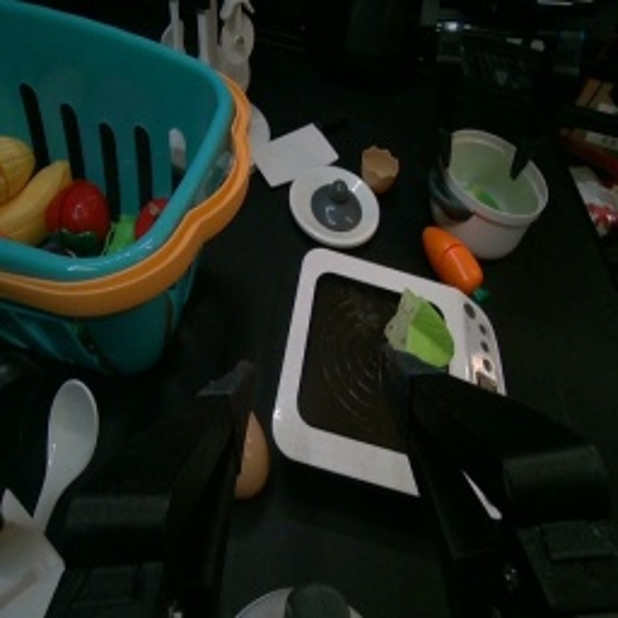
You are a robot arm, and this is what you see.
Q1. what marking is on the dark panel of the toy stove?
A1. concentric circular rings

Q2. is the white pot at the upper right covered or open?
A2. open, no lid on it

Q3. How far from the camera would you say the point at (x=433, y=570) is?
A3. 27.4 cm

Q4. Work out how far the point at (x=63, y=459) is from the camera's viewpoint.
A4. 26.7 cm

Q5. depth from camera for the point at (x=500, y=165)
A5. 47.1 cm

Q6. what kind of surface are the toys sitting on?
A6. a plain black surface

